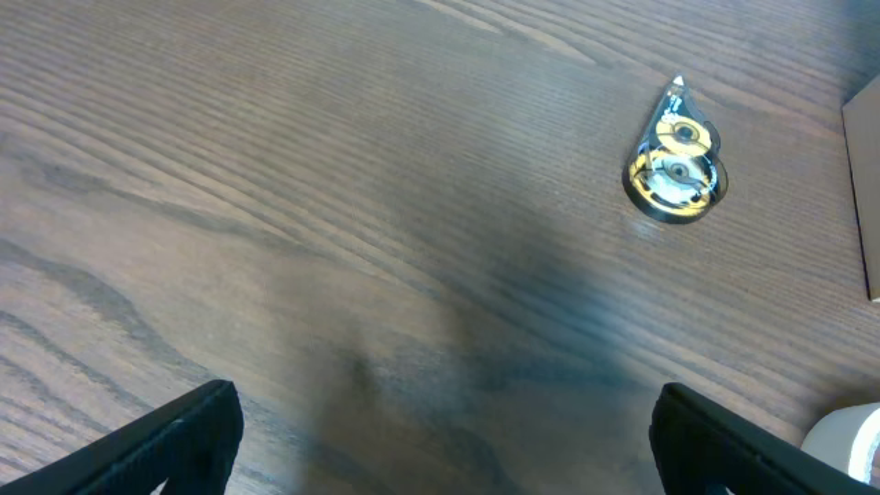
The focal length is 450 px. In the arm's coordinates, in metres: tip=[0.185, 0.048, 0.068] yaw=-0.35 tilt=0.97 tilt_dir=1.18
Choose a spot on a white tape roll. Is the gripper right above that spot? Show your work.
White tape roll: at (842, 440)
Spot straight below the gripper: (424, 444)
Gap right in the picture ≈ 0.146 m
Gap up in the picture ≈ 0.001 m
Picture right, in the arm's axes = (cos(yaw), sin(yaw)) = (cos(-0.35), sin(-0.35)) = (0.939, -0.343)
Picture up, in the arm's axes = (-sin(yaw), cos(yaw)) = (0.343, 0.939)
Move = gap right × picture right + gap up × picture up = 0.146 × (0.939, -0.343) + 0.001 × (0.343, 0.939) = (0.137, -0.049) m
Goal = tip + move = (0.185, 0.048) + (0.137, -0.049) = (0.322, -0.001) m
Length of the move = √(0.137² + (-0.049)²) = 0.145 m
Lined up (within 0.02 m)? 0.145 ≥ 0.02, so no
